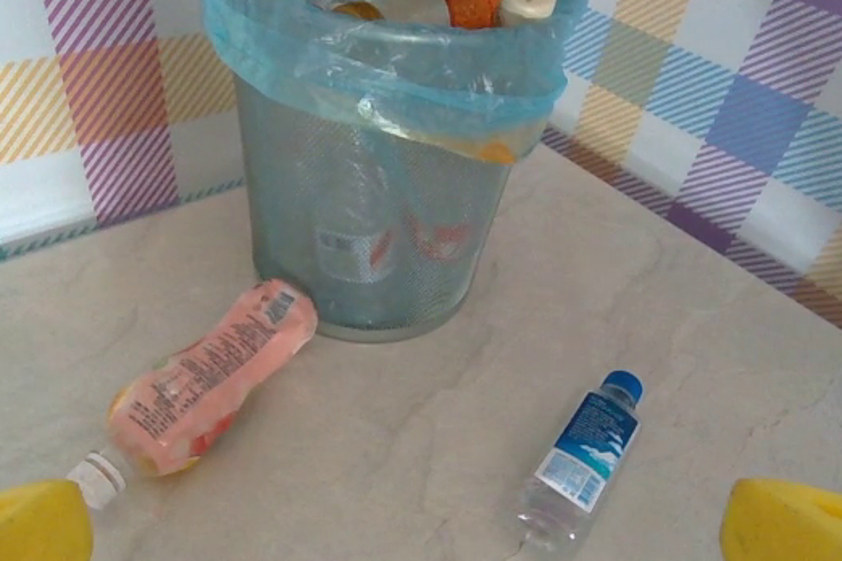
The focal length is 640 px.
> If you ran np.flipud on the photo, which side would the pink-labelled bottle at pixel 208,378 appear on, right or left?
left
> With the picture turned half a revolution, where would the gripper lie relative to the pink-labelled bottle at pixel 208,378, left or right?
left
